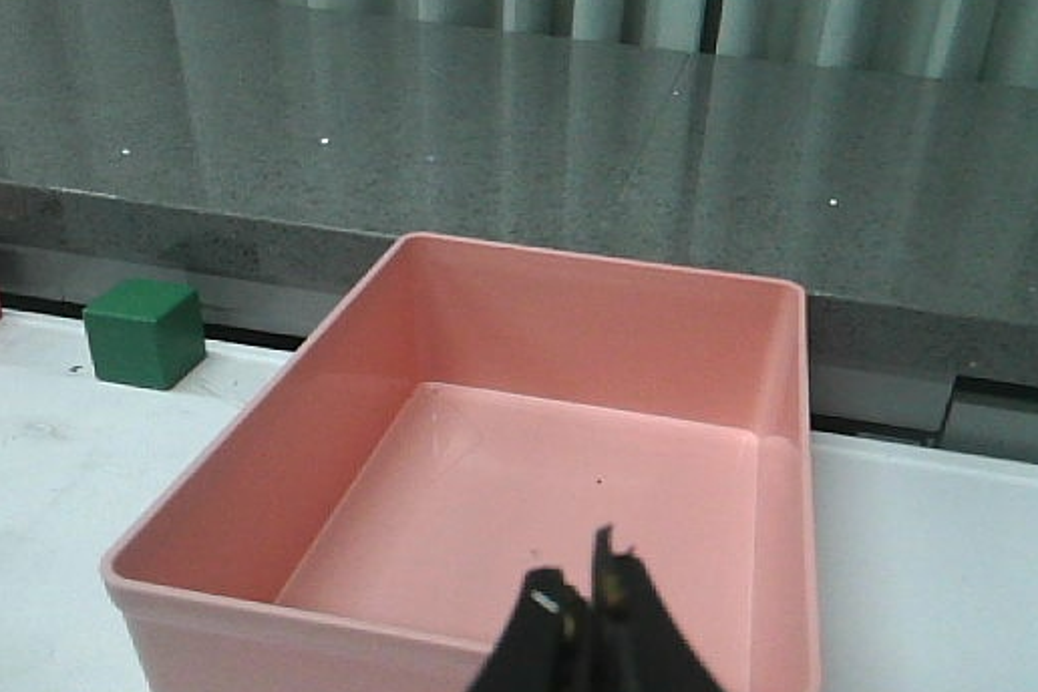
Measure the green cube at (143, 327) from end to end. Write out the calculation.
Actual span ≈ 6.7 cm
Opposite edges: (143, 280), (143, 387)
Apparent span = 387 - 280 = 107 px
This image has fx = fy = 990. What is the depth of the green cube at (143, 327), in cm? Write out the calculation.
Depth = focal length · actual span / apparent span = 990 · 6.7 / 107 = 62.0 cm
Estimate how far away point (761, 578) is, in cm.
46.2
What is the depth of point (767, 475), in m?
0.519
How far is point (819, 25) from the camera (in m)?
1.106
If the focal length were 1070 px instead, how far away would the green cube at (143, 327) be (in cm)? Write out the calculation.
Depth = focal length · actual span / apparent span = 1070 · 6.7 / 107 = 67.0 cm
